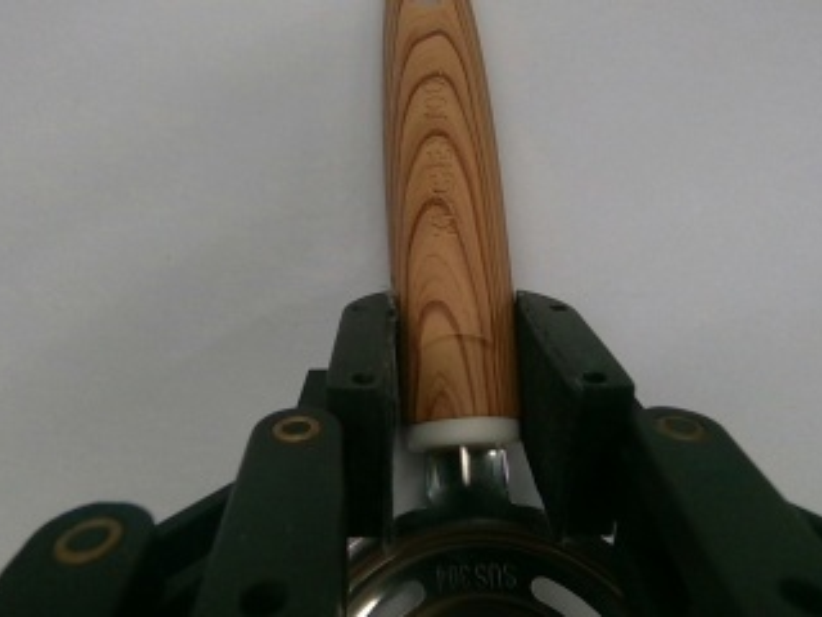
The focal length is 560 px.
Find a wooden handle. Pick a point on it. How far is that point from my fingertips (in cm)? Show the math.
Where the fingertips would meet: pixel (443, 345), depth ≈ 11.4 cm
Wooden handle: pixel (445, 217), depth ≈ 9.3 cm
Ahead = object depth − fingertip depth = 9.3 − 11.4 = -2.1 cm
Right of the fingertips ≈ -0.1 cm
Down from the fingertips ≈ -2.3 cm
Total distance = √(ahead² + right² + down²) = √((-2.1)² + (-0.1)² + (-2.3)²) = 3.1 cm
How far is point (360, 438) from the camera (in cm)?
7.3
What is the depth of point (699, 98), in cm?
13.1
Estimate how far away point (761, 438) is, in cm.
11.0
